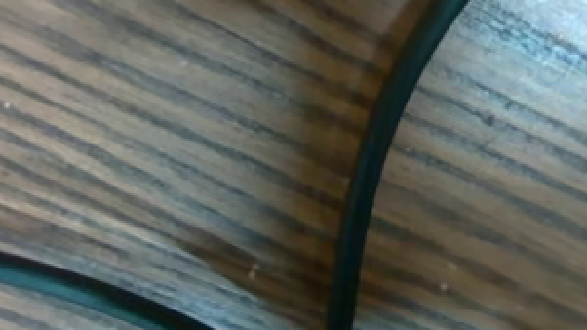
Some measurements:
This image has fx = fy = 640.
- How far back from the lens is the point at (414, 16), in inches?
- 3.6 in
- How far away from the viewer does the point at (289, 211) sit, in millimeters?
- 100 mm
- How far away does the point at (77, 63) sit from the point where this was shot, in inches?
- 3.9 in
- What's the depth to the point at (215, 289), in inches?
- 4.1 in
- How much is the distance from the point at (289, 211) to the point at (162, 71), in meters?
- 0.028 m
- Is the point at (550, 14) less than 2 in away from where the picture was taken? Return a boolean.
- False
